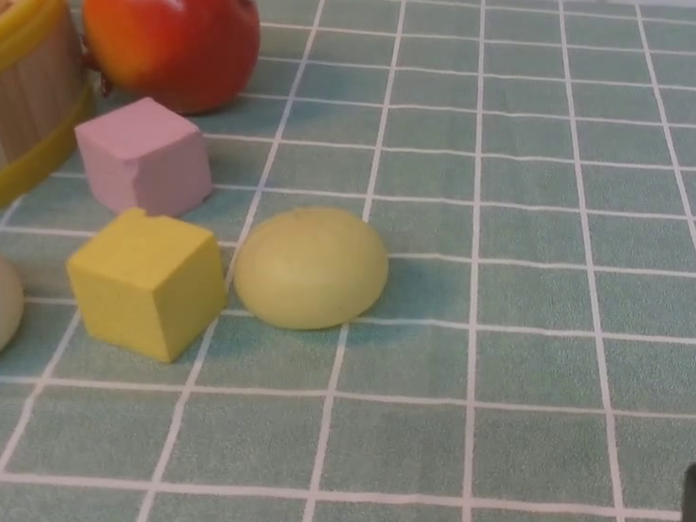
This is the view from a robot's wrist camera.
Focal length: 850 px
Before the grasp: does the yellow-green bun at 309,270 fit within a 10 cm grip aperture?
yes
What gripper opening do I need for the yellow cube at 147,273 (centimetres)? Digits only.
5.4
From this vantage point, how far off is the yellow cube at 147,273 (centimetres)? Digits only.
28.5
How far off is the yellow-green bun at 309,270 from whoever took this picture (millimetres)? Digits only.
299
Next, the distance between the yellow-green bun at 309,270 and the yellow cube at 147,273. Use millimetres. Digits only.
53
